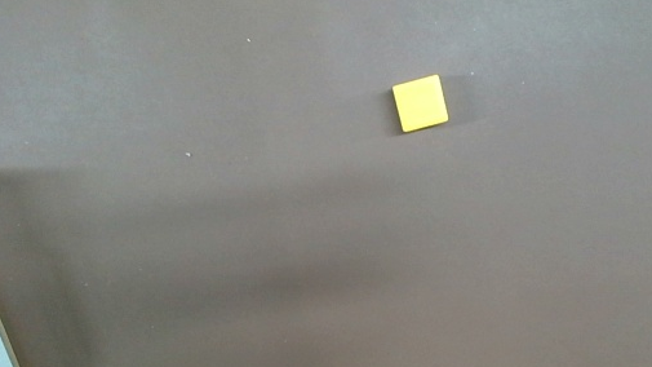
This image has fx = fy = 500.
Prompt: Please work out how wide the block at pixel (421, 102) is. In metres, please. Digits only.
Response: 0.049

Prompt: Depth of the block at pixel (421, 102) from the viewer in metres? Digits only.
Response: 0.529

